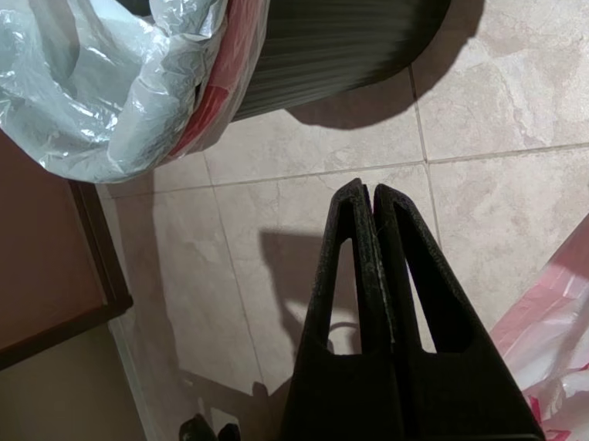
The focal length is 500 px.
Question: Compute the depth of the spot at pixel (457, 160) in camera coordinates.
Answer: Close to 41.3 cm.

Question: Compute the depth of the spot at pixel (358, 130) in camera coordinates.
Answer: Close to 47.2 cm.

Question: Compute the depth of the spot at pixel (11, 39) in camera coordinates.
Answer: Close to 30.6 cm.

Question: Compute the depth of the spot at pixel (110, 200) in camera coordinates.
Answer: Close to 83.7 cm.

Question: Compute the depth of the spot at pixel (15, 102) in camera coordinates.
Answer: Close to 32.3 cm.

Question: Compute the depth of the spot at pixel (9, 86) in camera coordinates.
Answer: Close to 32.3 cm.

